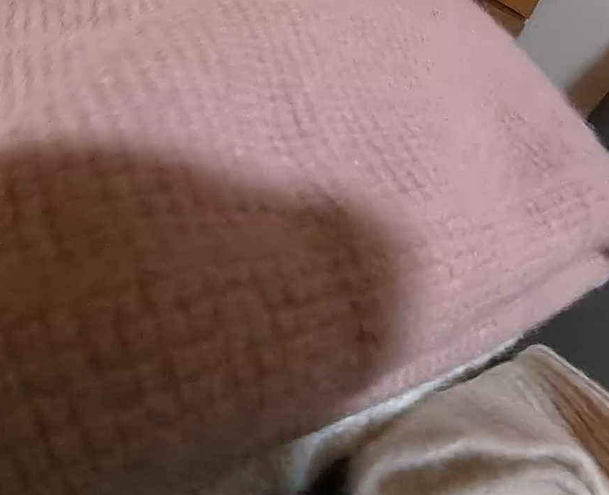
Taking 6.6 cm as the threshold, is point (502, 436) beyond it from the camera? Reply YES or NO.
YES
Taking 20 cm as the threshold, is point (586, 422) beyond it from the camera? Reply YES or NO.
NO
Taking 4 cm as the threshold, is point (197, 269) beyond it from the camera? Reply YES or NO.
YES
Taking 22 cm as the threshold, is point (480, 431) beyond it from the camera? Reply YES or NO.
NO
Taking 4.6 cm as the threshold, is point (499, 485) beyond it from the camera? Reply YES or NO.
YES
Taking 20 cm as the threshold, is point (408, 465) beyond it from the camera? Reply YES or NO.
NO
